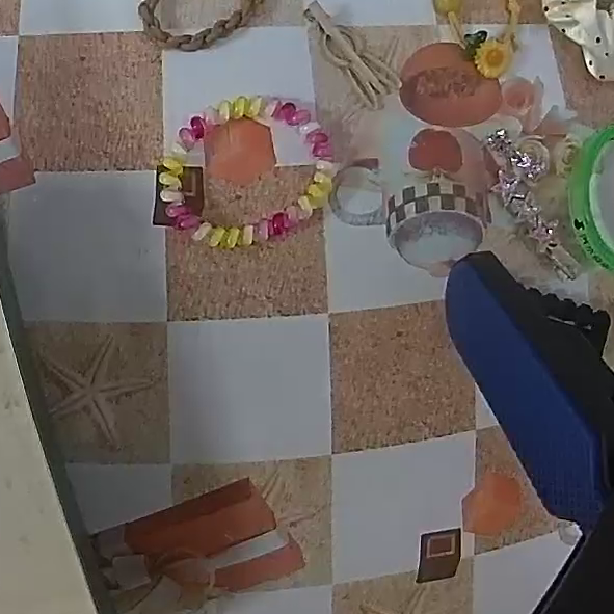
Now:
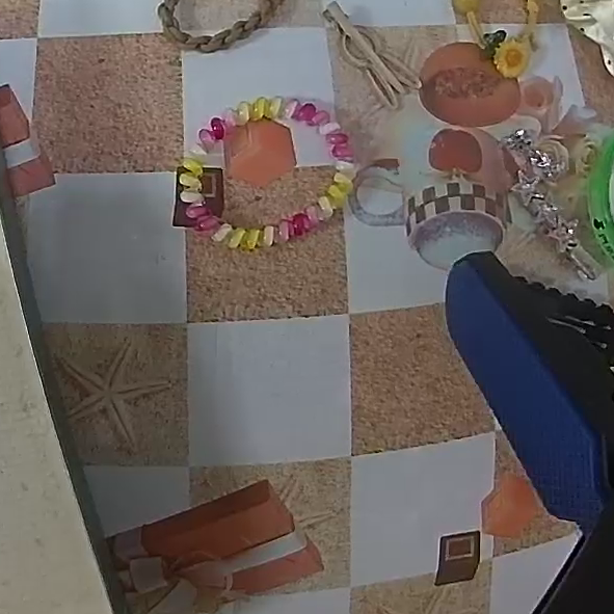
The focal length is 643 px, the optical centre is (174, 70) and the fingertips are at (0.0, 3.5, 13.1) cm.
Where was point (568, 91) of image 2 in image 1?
[550, 92]
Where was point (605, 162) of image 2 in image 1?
[586, 163]
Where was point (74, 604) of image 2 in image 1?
[58, 601]
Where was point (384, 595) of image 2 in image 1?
[368, 592]
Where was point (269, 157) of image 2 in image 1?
[250, 156]
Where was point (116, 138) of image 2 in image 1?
[98, 136]
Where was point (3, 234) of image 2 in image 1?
out of view
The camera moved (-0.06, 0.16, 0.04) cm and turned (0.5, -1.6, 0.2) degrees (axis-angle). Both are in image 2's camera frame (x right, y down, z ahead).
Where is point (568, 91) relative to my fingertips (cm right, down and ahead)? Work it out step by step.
Same point in image 1: (550, 92)
Lens distortion: too large to triangulate
Depth by eye ≈ 27.6 cm
Right of the camera ≈ 19.6 cm
Down from the camera ≈ 1.1 cm
Offset = (right, down, depth) − fingertips = (19.6, 1.1, 27.6) − (0.0, 3.5, 13.1) = (19.6, -2.4, 14.5) cm
Between the fingers? no
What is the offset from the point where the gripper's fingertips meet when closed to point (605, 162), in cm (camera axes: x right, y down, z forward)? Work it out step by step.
Same point in image 1: (586, 163)
Lens distortion: too large to triangulate
Depth by eye ≈ 25.3 cm
Right of the camera ≈ 20.4 cm
Down from the camera ≈ 4.4 cm
Offset = (right, down, depth) − fingertips = (20.4, 4.4, 25.3) − (0.0, 3.5, 13.1) = (20.4, 0.9, 12.2) cm
Between the fingers? no
